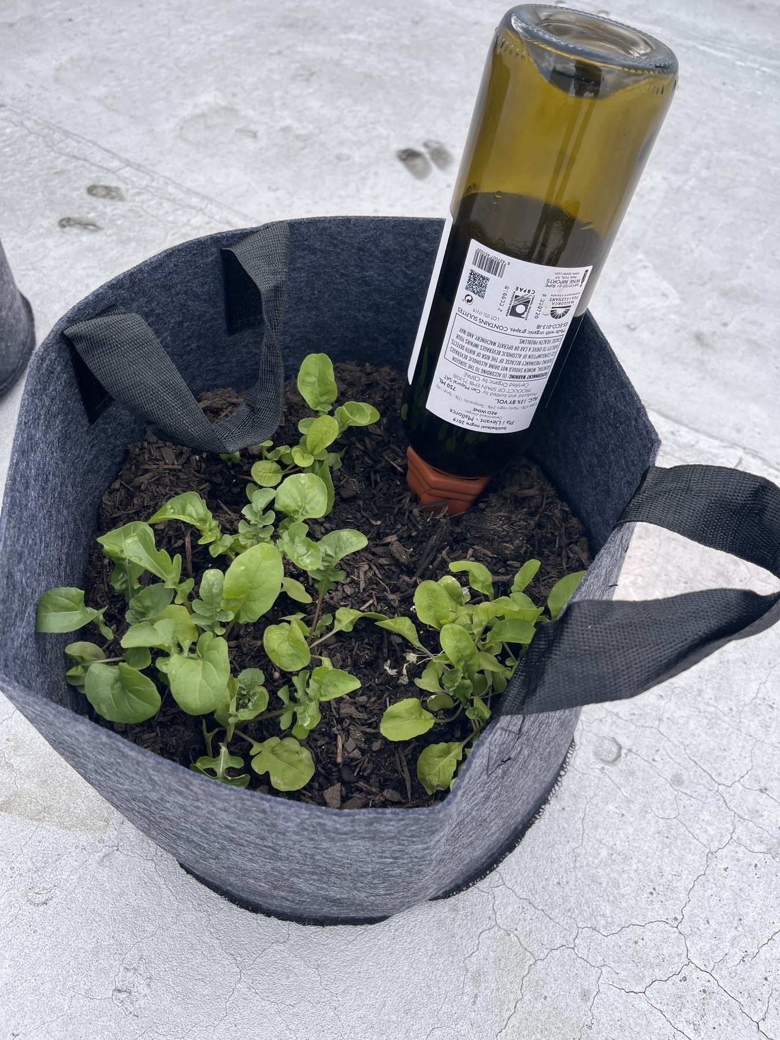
What's the white wine label located at (501, 340)'s width? Tell me briefly.
Answer:
Looks like 2.3 inches.
Along its longest axis, how long is the white wine label located at (501, 340)? Tell me briefly.
Answer:
It's about 3.7 inches long.
How far away from the viewer does the felt fabric handle located at (161, 378) sit? Tell me briefly.
Answer:
Approximately 22.1 inches.
How distant is the white wine label located at (501, 340) from the felt fabric handle located at (161, 378)? Tell me briefly.
Answer:
approx 6.9 inches
